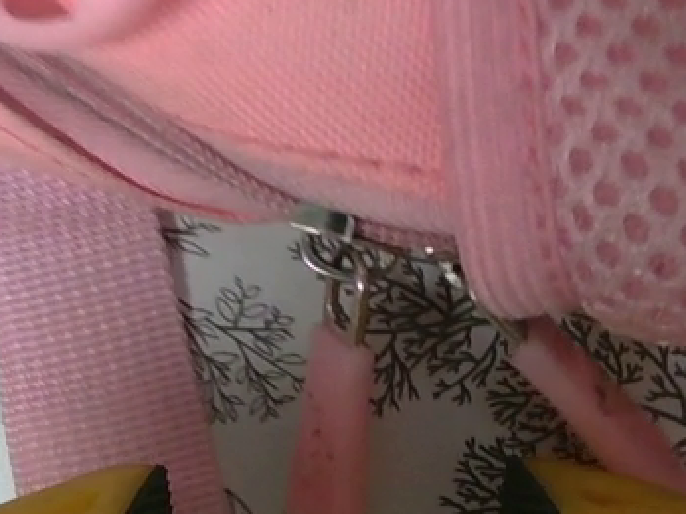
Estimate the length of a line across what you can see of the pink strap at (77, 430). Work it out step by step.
Real size ≈ 2.7 cm
Opposite edges: (10, 447), (200, 400)
Size in the image = √((200 - 10)² + (447 - 400)²) = 196 px
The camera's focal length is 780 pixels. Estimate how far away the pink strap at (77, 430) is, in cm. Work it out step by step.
Depth = focal length · real size / size in the image = 780 · 2.7 / 196 = 10.7 cm
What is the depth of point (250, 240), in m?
0.102
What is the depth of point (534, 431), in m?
0.096
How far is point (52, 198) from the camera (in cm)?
10.6
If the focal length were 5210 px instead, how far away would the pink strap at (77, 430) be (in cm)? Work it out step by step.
Depth = focal length · real size / size in the image = 5210 · 2.7 / 196 = 71.8 cm
